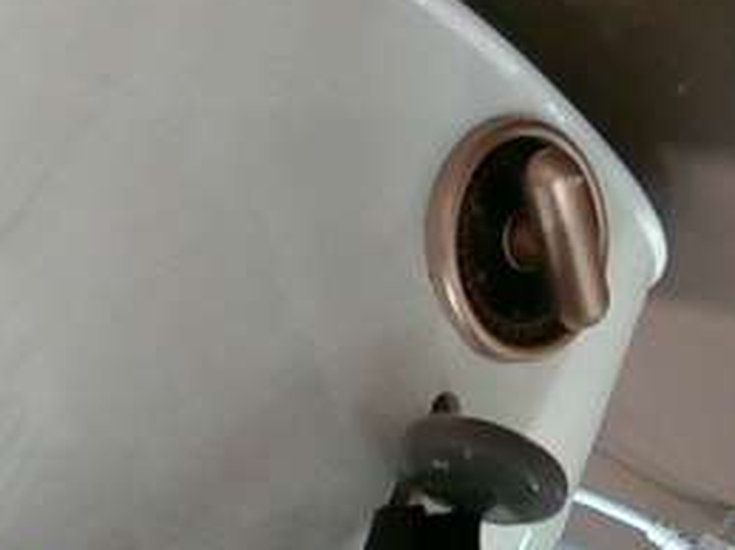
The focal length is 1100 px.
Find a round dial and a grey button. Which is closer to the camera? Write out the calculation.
Round dial: at (523, 233), depth ≈ 17.9 cm
Grey button: at (489, 466), depth ≈ 14.2 cm
Depths: 14.2 < 17.9
Closer: grey button
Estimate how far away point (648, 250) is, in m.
0.217
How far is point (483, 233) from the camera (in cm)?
17.4
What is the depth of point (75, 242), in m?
0.151
